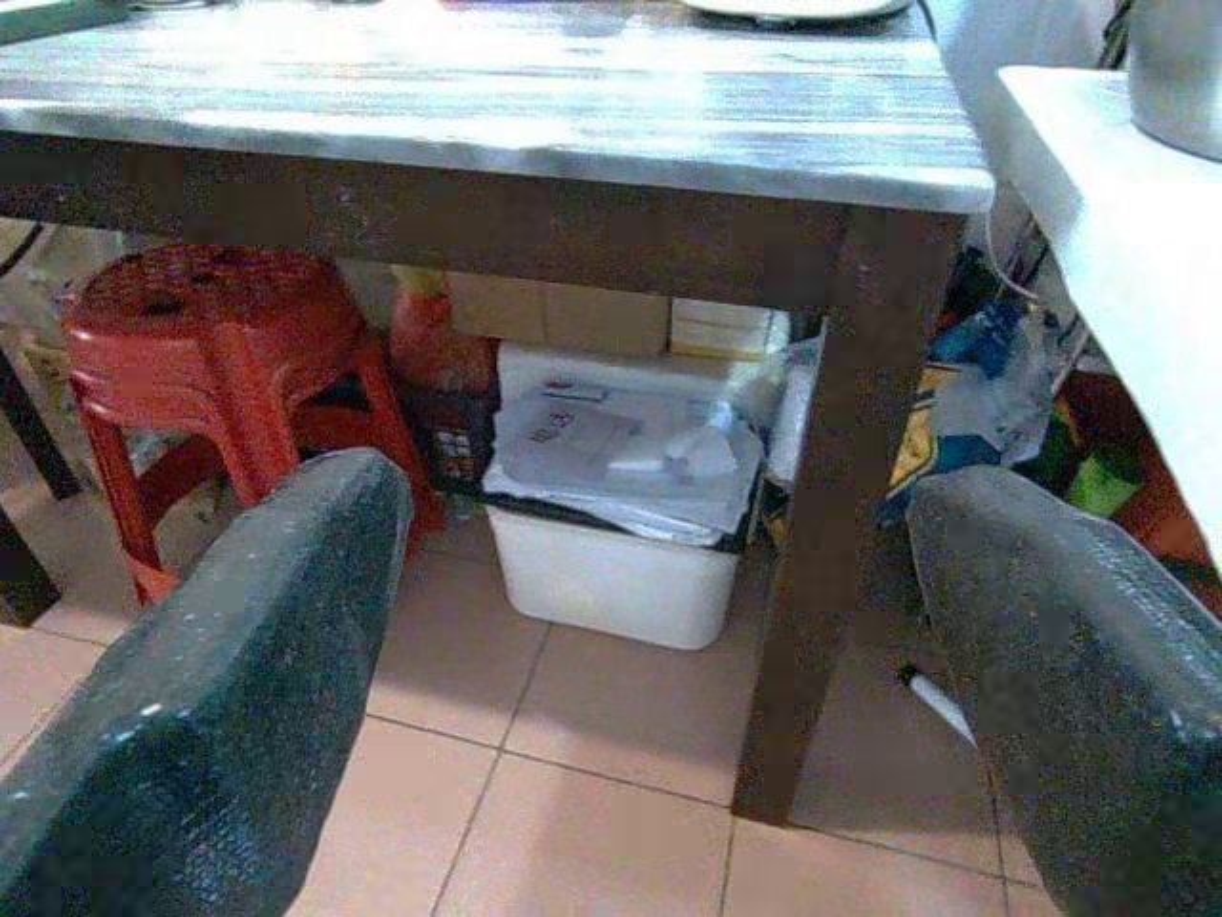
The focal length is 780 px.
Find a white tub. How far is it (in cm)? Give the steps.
Position in the image: (634, 587)
Opposite edges: (500, 561), (725, 605)
Span in pixels = √((725 - 500)² + (605 - 561)²) = 229 px
Physical span ≈ 28.6 cm
Depth = focal length × physical span / span in pixels = 780 × 28.6 / 229 = 97.4 cm
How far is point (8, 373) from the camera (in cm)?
111.9
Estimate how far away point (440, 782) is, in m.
0.880
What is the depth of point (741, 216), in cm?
44.1
